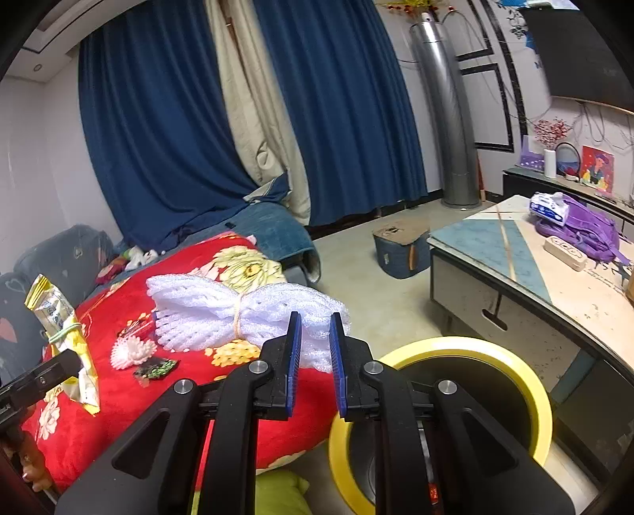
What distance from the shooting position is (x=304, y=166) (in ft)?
6.081

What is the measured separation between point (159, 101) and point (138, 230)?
0.989 m

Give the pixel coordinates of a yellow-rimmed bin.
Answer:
(527,380)

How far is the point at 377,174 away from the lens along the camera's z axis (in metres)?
1.952

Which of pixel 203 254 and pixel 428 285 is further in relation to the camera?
pixel 428 285

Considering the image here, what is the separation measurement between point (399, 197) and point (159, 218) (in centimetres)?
201.5

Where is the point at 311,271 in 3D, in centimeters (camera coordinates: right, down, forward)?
(-1.9, 5.5, 117.1)

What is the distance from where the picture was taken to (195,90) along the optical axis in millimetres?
1297

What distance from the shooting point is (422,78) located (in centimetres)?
167.8

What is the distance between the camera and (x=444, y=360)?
288 millimetres

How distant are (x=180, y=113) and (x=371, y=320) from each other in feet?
6.194

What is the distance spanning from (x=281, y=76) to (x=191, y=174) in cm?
102.9

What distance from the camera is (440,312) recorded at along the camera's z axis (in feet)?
3.283

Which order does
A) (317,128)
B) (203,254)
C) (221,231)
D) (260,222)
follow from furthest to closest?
(317,128)
(221,231)
(260,222)
(203,254)

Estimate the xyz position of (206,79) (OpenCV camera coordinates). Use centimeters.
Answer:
(-79.3, -131.6, 126.4)

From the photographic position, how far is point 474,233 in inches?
27.12

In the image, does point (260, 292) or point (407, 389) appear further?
point (260, 292)

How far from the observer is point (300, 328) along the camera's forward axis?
0.368 feet
